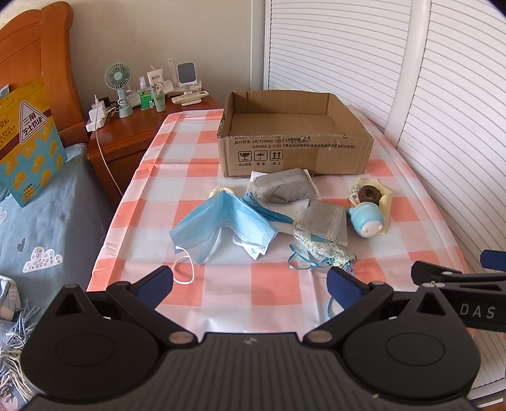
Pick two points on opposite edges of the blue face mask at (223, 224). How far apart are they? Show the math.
Real span ≈ 10.7 cm
Opposite edges: (171, 238), (260, 215)
Span in pixels = √((260 - 171)² + (238 - 215)²) = 92 px
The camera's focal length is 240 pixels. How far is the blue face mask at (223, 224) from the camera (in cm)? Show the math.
Distance = focal length · real span / span in pixels = 240 · 10.7 / 92 = 27.9 cm
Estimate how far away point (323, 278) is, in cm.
26.4
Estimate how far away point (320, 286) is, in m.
0.257
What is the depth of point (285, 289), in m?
0.257
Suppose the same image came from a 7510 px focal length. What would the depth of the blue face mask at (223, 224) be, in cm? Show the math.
Distance = focal length · real span / span in pixels = 7510 · 10.7 / 92 = 873.4 cm
